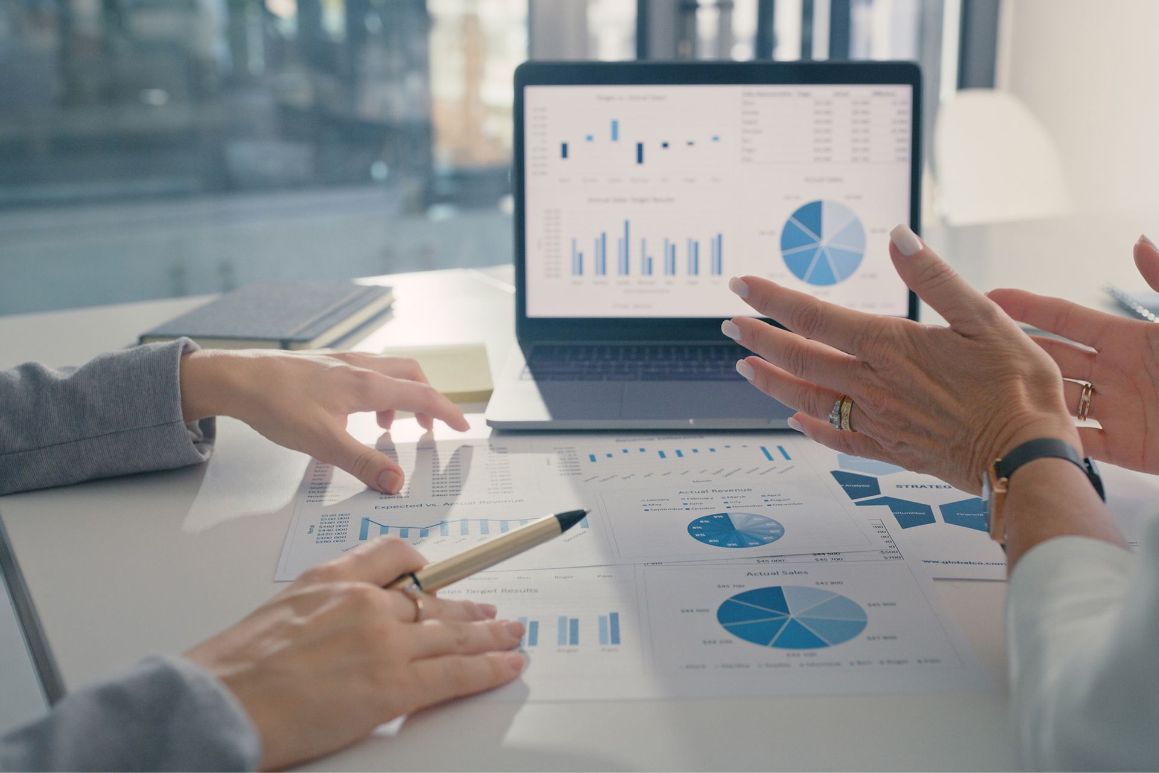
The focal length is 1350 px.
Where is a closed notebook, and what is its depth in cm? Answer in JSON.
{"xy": [278, 314], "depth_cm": 107.1}
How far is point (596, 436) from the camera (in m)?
0.868
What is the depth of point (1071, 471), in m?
0.640
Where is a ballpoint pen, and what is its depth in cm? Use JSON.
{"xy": [485, 554], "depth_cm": 64.6}
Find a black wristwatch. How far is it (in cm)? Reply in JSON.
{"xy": [1015, 461], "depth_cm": 65.6}
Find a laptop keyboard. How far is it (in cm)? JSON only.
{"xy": [634, 362], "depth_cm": 96.5}
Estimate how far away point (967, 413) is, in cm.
69.5
